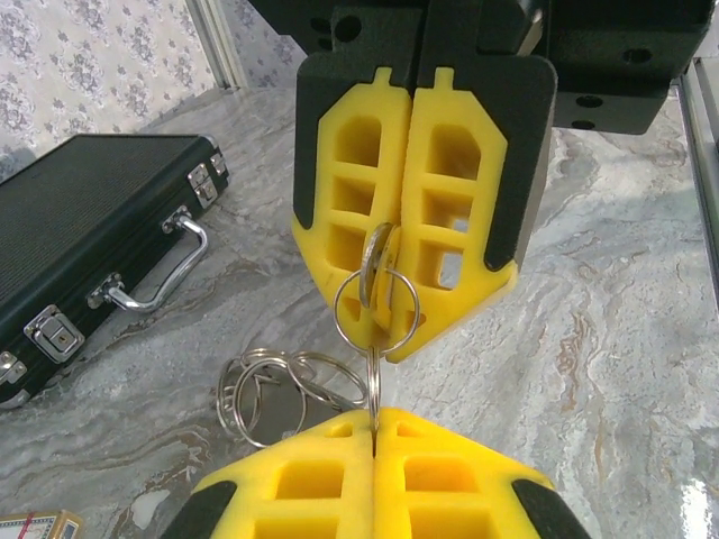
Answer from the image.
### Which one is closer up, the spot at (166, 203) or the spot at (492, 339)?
I'd say the spot at (492, 339).

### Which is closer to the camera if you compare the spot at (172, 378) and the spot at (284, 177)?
Closer: the spot at (172, 378)

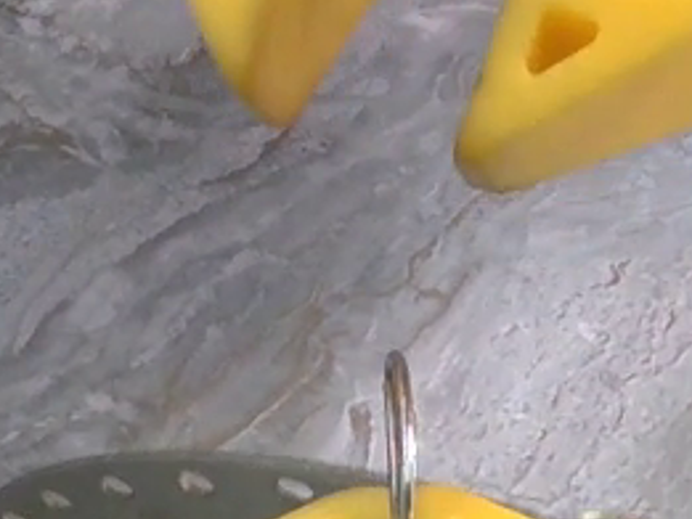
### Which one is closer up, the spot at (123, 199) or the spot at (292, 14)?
I'd say the spot at (292, 14).

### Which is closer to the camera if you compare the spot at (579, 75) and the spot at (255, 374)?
Closer: the spot at (579, 75)

